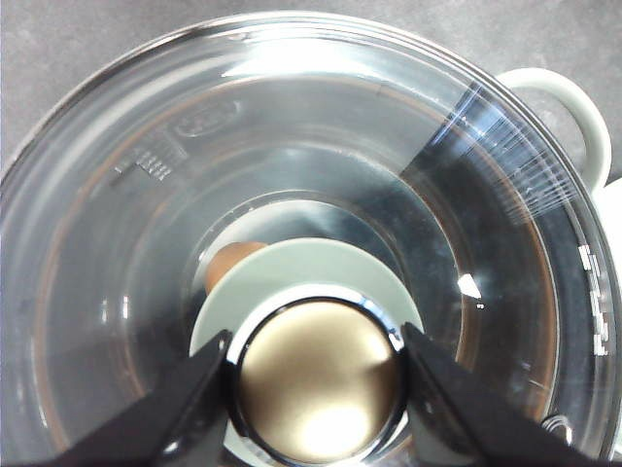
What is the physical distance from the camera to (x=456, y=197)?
226mm

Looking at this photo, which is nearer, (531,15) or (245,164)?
(245,164)

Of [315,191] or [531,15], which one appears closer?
[315,191]

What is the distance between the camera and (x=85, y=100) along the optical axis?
0.152 meters

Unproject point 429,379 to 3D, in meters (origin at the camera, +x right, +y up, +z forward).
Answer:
(0.023, -0.032, 0.096)

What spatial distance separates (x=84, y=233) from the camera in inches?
7.09

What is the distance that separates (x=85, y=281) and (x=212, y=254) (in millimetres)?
74

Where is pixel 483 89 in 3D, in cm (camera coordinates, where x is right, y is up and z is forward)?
(6.2, 5.5, 17.1)

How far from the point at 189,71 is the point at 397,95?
0.083m

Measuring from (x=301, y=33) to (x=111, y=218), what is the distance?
0.111m

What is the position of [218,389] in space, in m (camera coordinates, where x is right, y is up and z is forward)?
(-0.025, -0.037, 0.103)

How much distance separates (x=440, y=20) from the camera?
32.2 centimetres

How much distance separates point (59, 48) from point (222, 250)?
0.647ft

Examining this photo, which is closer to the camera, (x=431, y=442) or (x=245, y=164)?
(x=431, y=442)

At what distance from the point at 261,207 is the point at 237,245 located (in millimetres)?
53

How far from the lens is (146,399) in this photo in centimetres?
8.7

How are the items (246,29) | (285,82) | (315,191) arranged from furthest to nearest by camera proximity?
1. (315,191)
2. (285,82)
3. (246,29)

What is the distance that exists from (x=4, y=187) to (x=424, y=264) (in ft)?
0.667

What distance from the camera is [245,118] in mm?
201

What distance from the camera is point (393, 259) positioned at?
267 mm

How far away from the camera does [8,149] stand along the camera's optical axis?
29.0cm

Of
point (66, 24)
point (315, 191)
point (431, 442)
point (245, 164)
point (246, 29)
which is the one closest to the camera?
point (431, 442)

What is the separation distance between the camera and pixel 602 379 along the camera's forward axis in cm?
17.3
